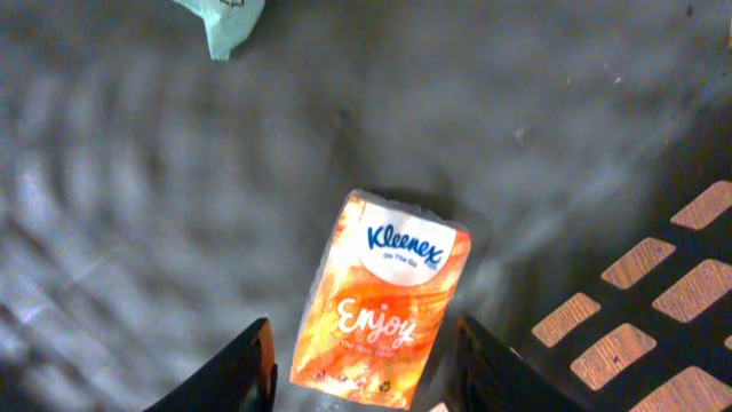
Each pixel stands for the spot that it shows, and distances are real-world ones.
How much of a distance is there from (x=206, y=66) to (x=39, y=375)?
146mm

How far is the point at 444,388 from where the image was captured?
0.530 ft

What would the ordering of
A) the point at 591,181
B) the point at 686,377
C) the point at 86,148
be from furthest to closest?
1. the point at 591,181
2. the point at 86,148
3. the point at 686,377

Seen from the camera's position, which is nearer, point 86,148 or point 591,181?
point 86,148

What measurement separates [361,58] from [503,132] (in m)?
0.066

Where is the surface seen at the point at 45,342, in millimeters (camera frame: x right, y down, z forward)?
(-133, 56, 152)

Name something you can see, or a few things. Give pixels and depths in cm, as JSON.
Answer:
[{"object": "orange Kleenex tissue pack", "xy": [383, 303], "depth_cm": 13.3}]

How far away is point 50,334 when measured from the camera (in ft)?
0.498

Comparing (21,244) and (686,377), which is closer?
(686,377)

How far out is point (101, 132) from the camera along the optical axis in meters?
0.142

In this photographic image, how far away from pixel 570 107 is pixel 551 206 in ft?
0.141

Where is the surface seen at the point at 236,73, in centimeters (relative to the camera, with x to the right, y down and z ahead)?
(-5.1, -5.1, 14.3)

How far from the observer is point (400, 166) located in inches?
6.06

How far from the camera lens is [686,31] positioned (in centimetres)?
15.5

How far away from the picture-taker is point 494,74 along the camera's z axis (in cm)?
15.2

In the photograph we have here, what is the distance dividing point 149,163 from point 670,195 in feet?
0.710

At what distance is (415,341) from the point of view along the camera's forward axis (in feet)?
0.448

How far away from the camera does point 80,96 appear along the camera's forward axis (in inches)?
5.48
